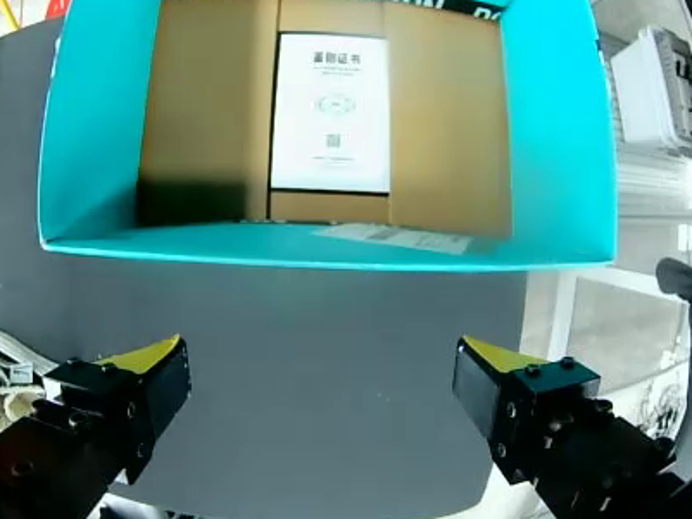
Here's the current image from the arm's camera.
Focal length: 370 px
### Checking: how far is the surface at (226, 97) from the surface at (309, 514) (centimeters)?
Best guess: 51.1 centimeters.

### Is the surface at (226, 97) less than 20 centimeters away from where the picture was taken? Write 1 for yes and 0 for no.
0

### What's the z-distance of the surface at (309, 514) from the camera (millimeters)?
Estimated at 395 millimeters.

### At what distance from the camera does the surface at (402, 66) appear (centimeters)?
The depth is 32.9 centimeters.

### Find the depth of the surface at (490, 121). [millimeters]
Estimated at 342 millimeters.

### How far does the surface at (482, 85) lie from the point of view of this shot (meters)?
0.336 meters, roughly.

